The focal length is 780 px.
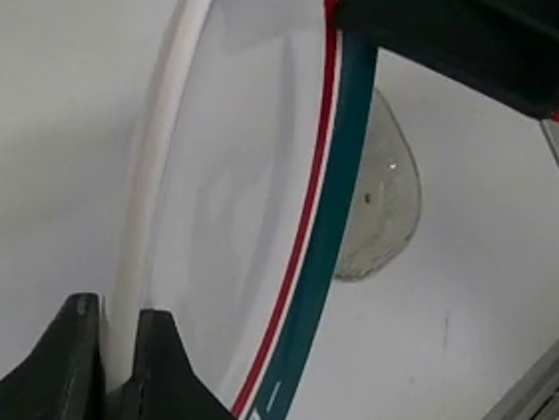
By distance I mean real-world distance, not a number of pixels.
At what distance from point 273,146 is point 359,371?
33.6 cm

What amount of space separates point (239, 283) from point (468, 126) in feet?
1.60

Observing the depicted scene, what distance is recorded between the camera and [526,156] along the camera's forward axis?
715 mm

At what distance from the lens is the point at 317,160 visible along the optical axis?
0.24 meters

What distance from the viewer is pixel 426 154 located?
0.62 meters

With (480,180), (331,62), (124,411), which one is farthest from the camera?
(480,180)

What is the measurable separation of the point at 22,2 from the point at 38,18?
1.2cm

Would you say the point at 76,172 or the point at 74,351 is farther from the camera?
the point at 76,172

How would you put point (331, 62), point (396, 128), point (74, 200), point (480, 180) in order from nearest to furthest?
point (331, 62) < point (74, 200) < point (396, 128) < point (480, 180)

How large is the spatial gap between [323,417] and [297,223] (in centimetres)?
28.7

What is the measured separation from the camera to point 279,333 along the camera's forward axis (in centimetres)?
24.2

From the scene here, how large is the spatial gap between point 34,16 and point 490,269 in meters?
0.40

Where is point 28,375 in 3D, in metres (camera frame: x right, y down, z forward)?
(-0.033, 0.022, 0.099)

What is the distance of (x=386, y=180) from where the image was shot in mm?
583

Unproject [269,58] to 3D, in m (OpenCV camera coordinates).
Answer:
(-0.003, -0.038, 0.202)

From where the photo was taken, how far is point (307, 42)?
218 millimetres

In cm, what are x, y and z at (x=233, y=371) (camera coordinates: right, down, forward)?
(-1.3, 4.5, 22.0)

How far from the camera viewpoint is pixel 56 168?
1.355 feet

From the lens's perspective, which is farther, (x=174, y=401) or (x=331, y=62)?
(x=331, y=62)

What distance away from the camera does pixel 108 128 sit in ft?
1.45

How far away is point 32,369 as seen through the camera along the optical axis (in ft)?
0.34

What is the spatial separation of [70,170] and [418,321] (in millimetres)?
282

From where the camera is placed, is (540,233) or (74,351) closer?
(74,351)
